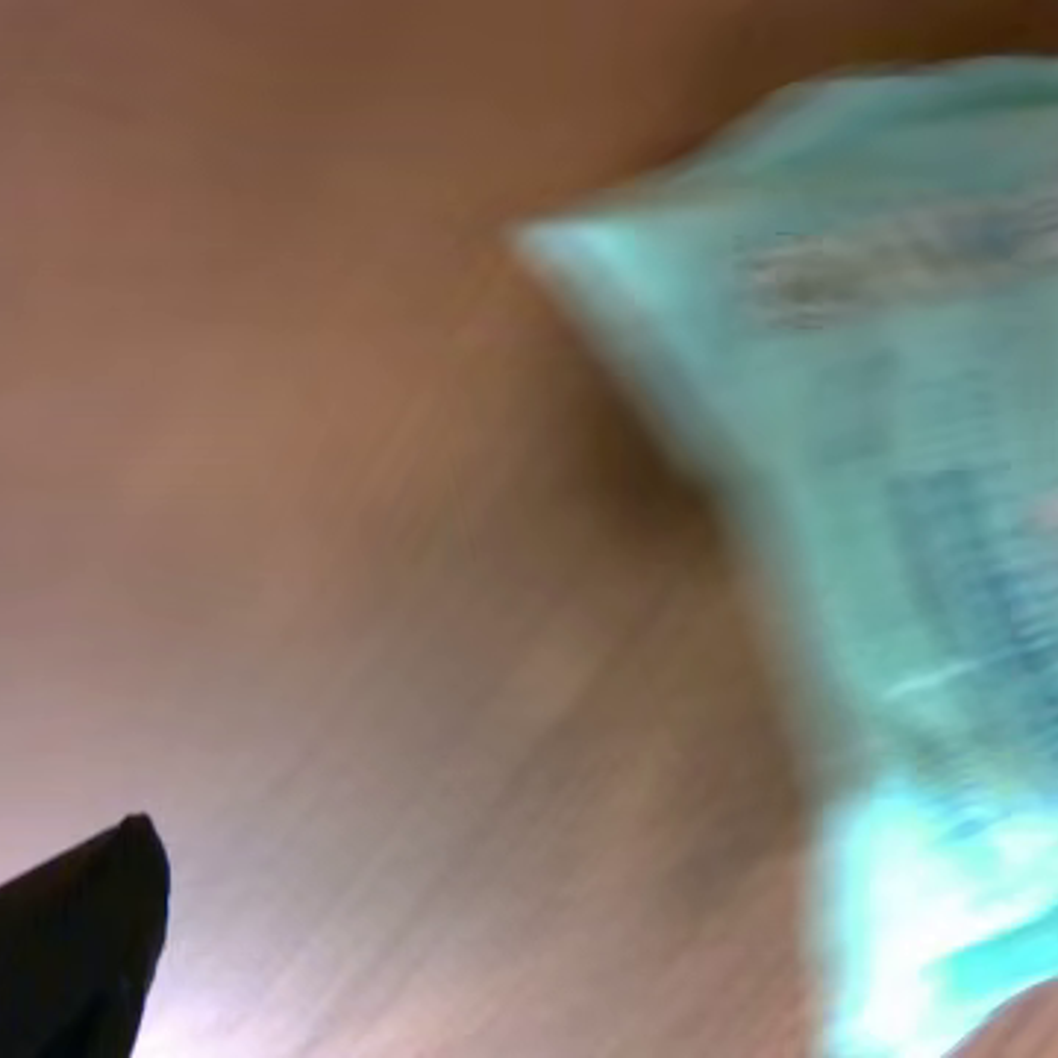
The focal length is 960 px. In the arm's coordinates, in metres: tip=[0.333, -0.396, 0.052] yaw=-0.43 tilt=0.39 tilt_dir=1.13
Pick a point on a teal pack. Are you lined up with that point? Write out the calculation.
Teal pack: at (891, 307)
Where the gripper would land: (624, 729)
Gap right in the image ≈ 0.035 m
Gap up in the image ≈ 0.062 m
Image right, in the arm's axes = (cos(yaw), sin(yaw)) = (cos(-0.43), sin(-0.43)) = (0.909, -0.417)
Image up, in the arm's axes = (-sin(yaw), cos(yaw)) = (0.417, 0.909)
Move = gap right × image right + gap up × image up = 0.035 × (0.909, -0.417) + 0.062 × (0.417, 0.909) = (0.058, 0.042) m
Goal = tip + move = (0.333, -0.396) + (0.058, 0.042) = (0.391, -0.354) m
Distance to move = √(0.058² + 0.042²) = 0.072 m
Lined up (within 0.02 m)? 0.072 ≥ 0.02, so no
